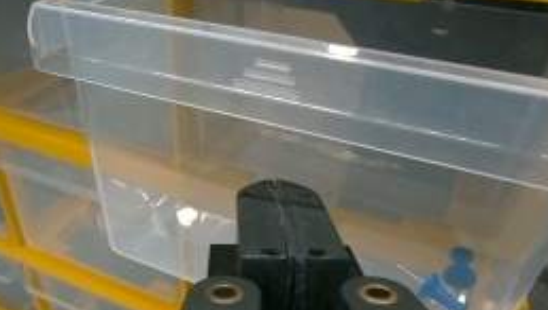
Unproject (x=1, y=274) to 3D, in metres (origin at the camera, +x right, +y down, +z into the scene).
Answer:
(-0.180, 0.079, 0.284)

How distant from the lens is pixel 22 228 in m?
0.267

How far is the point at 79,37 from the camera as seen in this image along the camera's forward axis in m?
0.093

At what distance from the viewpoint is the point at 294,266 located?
0.083 m

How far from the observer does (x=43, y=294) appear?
27.6 cm

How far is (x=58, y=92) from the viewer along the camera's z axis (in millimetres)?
204

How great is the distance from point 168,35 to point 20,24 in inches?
5.56

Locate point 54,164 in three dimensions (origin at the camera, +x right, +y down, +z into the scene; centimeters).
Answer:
(-10.7, 0.5, 21.7)

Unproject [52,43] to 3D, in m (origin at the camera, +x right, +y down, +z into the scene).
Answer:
(-0.049, -0.024, 0.099)

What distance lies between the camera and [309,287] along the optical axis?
83 millimetres

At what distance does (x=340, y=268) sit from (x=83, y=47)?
0.068 meters

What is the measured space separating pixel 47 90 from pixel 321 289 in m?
0.175

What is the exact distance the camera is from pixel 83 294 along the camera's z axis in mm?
265

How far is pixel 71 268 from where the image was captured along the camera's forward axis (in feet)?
0.863

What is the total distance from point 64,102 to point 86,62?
4.82 inches

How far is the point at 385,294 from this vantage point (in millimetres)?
77
